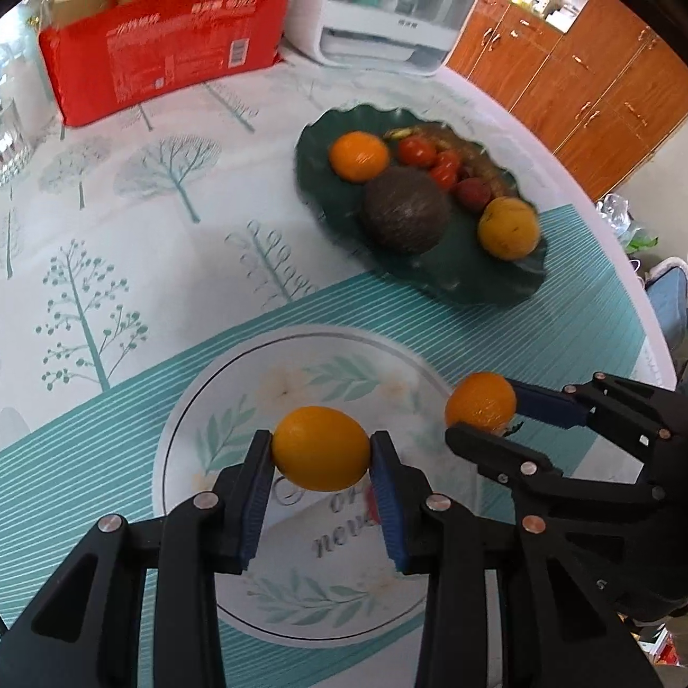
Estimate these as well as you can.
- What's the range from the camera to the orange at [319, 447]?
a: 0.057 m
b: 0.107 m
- b
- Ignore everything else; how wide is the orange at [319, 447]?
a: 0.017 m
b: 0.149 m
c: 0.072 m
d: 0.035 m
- d
